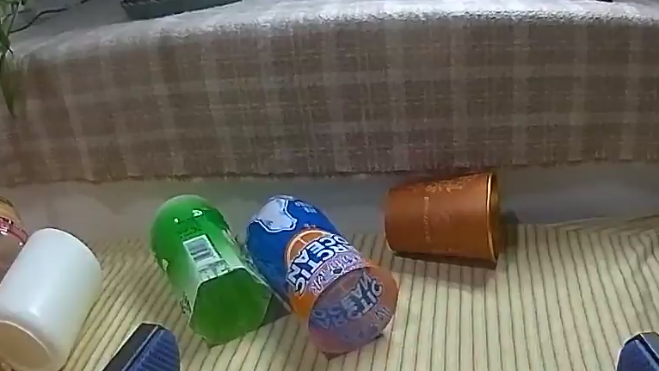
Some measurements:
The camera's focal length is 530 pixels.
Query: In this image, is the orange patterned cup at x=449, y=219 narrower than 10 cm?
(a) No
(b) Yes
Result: b
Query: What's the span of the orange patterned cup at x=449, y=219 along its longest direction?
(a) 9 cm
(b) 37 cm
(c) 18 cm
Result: a
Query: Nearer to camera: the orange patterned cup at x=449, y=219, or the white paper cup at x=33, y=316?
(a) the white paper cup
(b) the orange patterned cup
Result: a
